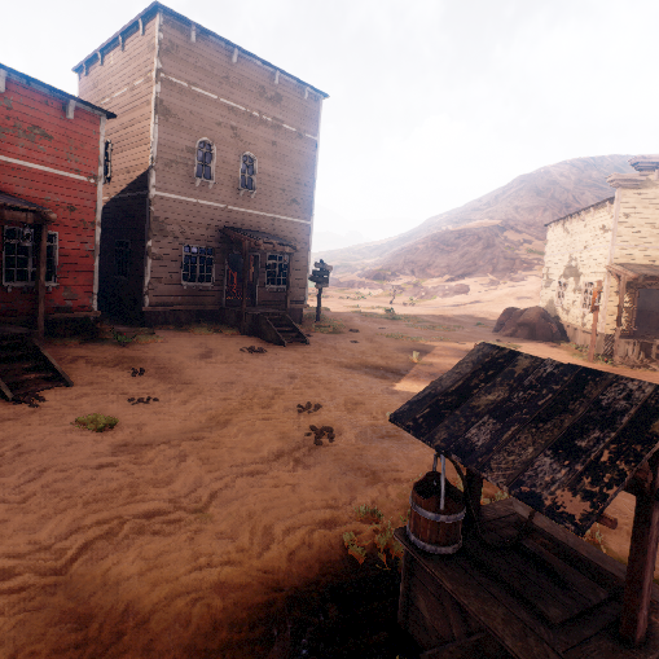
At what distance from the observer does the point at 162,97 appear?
1364cm

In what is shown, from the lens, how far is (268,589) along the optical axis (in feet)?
12.8

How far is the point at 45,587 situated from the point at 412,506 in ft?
10.3

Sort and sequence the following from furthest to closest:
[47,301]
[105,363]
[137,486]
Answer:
[47,301] → [105,363] → [137,486]

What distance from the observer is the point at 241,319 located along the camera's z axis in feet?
50.7

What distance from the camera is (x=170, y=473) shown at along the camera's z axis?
5607 millimetres

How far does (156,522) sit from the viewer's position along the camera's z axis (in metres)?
4.56

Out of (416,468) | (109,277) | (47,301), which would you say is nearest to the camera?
(416,468)

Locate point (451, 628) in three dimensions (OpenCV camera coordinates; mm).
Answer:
(866, 2114, 3149)

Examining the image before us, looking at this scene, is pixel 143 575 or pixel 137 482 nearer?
pixel 143 575

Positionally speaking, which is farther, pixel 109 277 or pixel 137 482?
pixel 109 277

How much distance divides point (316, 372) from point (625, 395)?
9361 millimetres

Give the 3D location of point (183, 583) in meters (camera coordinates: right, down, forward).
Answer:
(-1.28, 2.20, 3.80)

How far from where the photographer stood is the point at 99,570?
3.86 meters

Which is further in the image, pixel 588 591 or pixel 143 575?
pixel 143 575

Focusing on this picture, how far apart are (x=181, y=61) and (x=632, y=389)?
1662 centimetres

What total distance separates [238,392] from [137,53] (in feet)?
43.9

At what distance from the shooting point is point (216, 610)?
142 inches

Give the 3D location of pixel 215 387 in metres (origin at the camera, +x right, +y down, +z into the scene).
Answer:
(-2.57, 1.27, 9.44)

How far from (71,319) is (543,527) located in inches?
517

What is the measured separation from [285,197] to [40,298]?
1133 cm

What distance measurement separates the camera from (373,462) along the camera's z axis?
6.33 m

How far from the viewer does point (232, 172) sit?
16153mm
